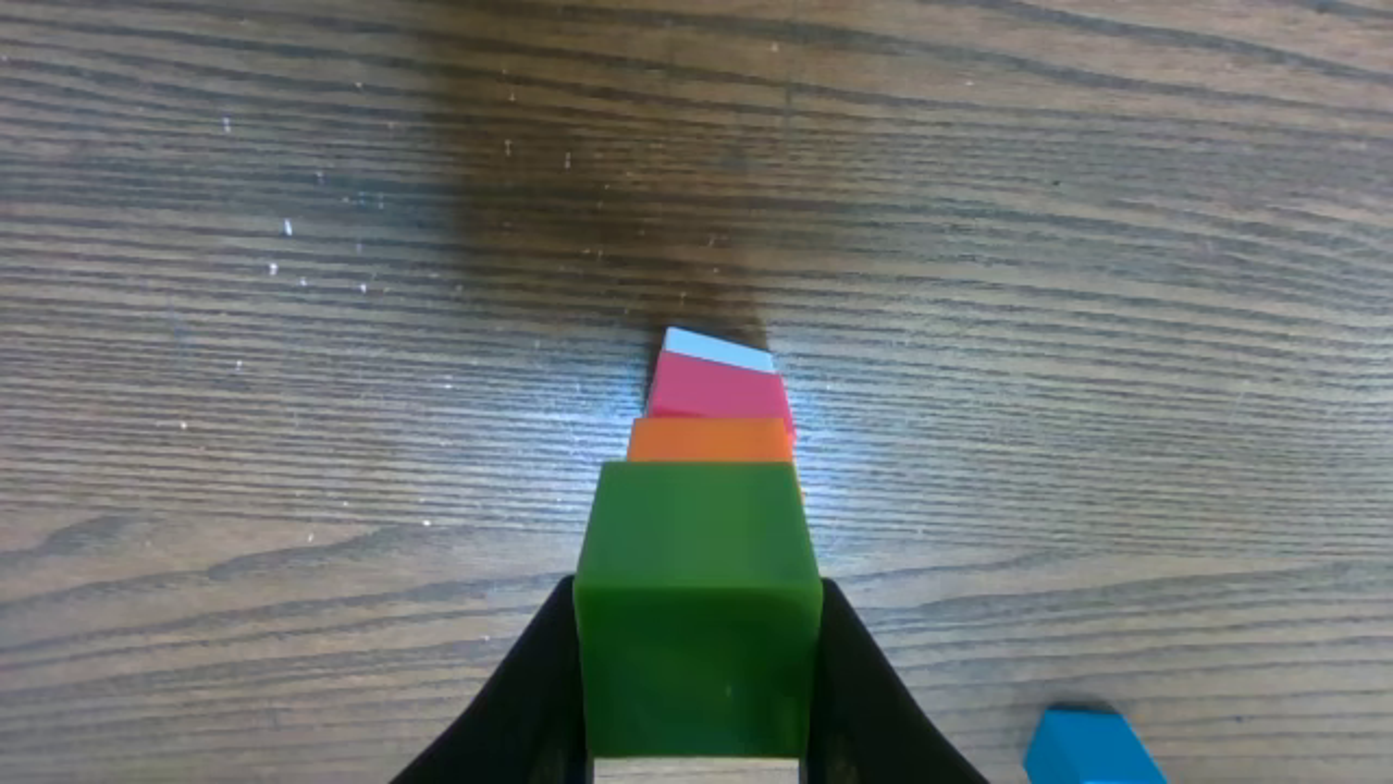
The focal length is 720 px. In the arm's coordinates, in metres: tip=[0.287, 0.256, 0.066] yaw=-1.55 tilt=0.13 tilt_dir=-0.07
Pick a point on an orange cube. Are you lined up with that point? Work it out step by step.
Orange cube: pixel (712, 441)
Where the gripper would land: (695, 618)
Offset right in the image ≈ 0.002 m
Offset up in the image ≈ 0.016 m
Image right, in the arm's axes = (cos(yaw), sin(yaw)) = (cos(-1.55), sin(-1.55)) = (0.021, -1.000)
Image up, in the arm's axes = (-sin(yaw), cos(yaw)) = (1.000, 0.021)
Move = offset right × image right + offset up × image up = 0.002 × (0.021, -1.000) + 0.016 × (1.000, 0.021) = (0.016, -0.002) m
New position = tip + move = (0.287, 0.256) + (0.016, -0.002) = (0.303, 0.254) m
Distance to move = √(0.016² + (-0.002)²) = 0.016 m
Lined up (within 0.02 m)? 0.016 < 0.02, so yes
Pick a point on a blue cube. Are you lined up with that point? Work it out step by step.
Blue cube: pixel (1089, 748)
Where the gripper would land: (695, 618)
Offset right in the image ≈ 0.118 m
Offset up in the image ≈ -0.105 m
Image right, in the arm's axes = (cos(yaw), sin(yaw)) = (cos(-1.55), sin(-1.55)) = (0.021, -1.000)
Image up, in the arm's axes = (-sin(yaw), cos(yaw)) = (1.000, 0.021)
Move = offset right × image right + offset up × image up = 0.118 × (0.021, -1.000) + (-0.105) × (1.000, 0.021) = (-0.103, -0.120) m
New position = tip + move = (0.287, 0.256) + (-0.103, -0.120) = (0.184, 0.136) m
Distance to move = √((-0.103)² + (-0.120)²) = 0.158 m
Lined up (within 0.02 m)? 0.158 ≥ 0.02, so no
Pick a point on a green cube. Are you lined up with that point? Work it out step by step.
Green cube: pixel (697, 554)
Where the gripper would land: (695, 618)
Offset right in the image ≈ 0.000 m
Offset up in the image ≈ 0.017 m
Image right, in the arm's axes = (cos(yaw), sin(yaw)) = (cos(-1.55), sin(-1.55)) = (0.021, -1.000)
Image up, in the arm's axes = (-sin(yaw), cos(yaw)) = (1.000, 0.021)
Move = offset right × image right + offset up × image up = 0.000 × (0.021, -1.000) + 0.017 × (1.000, 0.021) = (0.017, 0.000) m
New position = tip + move = (0.287, 0.256) + (0.017, 0.000) = (0.304, 0.256) m
Distance to move = √(0.017² + 0.000²) = 0.017 m
Lined up (within 0.02 m)? 0.017 < 0.02, so yes
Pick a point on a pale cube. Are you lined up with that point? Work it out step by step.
Pale cube: pixel (717, 349)
Where the gripper would land: (695, 618)
Offset right in the image ≈ 0.004 m
Offset up in the image ≈ 0.016 m
Image right, in the arm's axes = (cos(yaw), sin(yaw)) = (cos(-1.55), sin(-1.55)) = (0.021, -1.000)
Image up, in the arm's axes = (-sin(yaw), cos(yaw)) = (1.000, 0.021)
Move = offset right × image right + offset up × image up = 0.004 × (0.021, -1.000) + 0.016 × (1.000, 0.021) = (0.016, -0.004) m
New position = tip + move = (0.287, 0.256) + (0.016, -0.004) = (0.303, 0.252) m
Distance to move = √(0.016² + (-0.004)²) = 0.016 m
Lined up (within 0.02 m)? 0.016 < 0.02, so yes
